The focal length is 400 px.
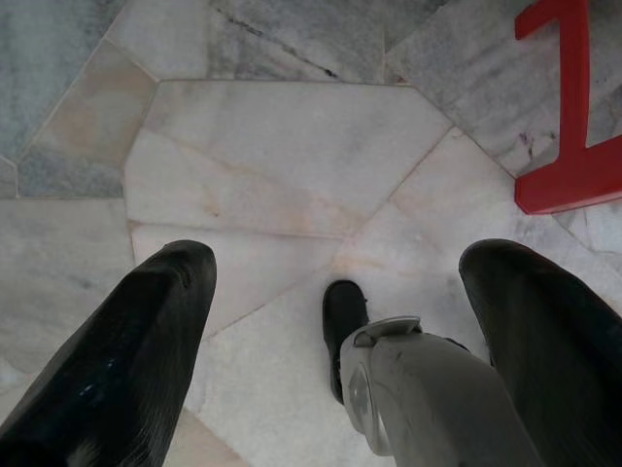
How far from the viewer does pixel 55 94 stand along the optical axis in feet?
2.077

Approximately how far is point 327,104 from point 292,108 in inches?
2.25

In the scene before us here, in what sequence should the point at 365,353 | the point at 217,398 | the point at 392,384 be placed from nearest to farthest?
1. the point at 392,384
2. the point at 365,353
3. the point at 217,398

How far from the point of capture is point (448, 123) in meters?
0.642

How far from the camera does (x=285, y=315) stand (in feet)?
2.073

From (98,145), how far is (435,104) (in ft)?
1.812

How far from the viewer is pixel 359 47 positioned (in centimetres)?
64.0

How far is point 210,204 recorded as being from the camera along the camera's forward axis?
635 millimetres

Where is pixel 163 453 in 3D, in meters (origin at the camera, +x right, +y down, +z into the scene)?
(-0.029, 0.042, 0.075)

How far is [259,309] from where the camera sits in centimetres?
63.1

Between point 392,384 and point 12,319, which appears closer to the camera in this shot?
point 392,384

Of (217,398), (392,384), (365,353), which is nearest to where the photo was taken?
(392,384)

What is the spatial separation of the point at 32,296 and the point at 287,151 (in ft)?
1.548

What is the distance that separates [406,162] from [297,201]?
7.40 inches

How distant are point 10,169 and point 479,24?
800 mm

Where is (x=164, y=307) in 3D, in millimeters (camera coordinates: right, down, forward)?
(-26, 13, 68)

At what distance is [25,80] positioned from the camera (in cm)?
63.3

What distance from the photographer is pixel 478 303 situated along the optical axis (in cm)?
9.5

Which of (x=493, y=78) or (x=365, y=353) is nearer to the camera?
(x=365, y=353)

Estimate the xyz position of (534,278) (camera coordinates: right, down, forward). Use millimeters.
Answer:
(42, 9, 75)

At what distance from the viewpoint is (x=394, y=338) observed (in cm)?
31.0

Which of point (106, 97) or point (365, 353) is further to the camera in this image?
point (106, 97)

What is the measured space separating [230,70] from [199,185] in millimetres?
194
